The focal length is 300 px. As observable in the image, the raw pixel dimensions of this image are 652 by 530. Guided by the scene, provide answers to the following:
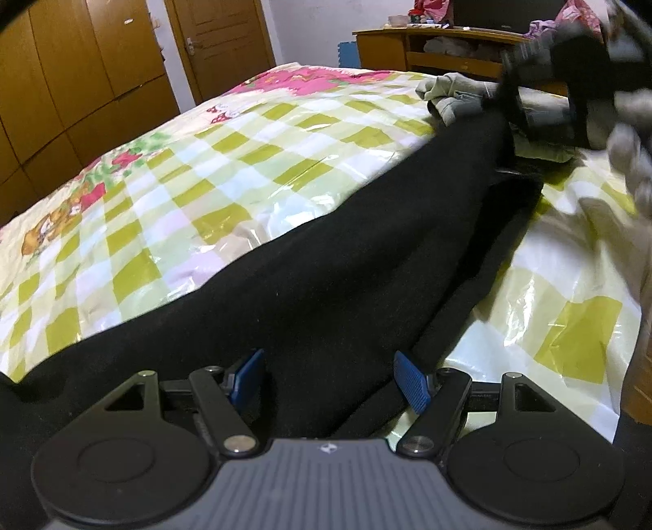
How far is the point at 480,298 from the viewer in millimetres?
172

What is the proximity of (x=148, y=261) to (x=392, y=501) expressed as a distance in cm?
31.0

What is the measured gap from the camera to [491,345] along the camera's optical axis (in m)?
0.163

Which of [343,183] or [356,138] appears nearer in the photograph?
[343,183]

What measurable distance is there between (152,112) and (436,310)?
7.479 ft

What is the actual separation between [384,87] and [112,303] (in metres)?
0.710

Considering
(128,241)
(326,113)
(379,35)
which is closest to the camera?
(128,241)

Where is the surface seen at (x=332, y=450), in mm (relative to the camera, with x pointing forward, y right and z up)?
(59, 1, -37)

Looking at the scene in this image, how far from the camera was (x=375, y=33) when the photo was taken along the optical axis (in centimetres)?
115.6

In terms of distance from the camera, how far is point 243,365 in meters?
0.111

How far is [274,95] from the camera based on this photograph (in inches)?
27.51

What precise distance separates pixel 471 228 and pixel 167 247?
0.937ft

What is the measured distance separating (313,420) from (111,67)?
2.309 meters

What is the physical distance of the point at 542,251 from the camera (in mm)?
200

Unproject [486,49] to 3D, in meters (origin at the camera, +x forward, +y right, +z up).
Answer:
(0.887, 0.701, 1.018)

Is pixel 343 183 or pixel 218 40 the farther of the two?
pixel 218 40

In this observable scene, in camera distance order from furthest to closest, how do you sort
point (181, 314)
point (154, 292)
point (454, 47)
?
point (454, 47) > point (154, 292) > point (181, 314)

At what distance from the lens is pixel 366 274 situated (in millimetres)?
180

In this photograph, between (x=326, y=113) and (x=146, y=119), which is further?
(x=146, y=119)

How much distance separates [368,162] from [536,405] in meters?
0.317

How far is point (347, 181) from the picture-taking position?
315 millimetres

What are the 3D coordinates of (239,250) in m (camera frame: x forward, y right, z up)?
(0.266, -0.079, 0.028)

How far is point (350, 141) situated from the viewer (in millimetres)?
375
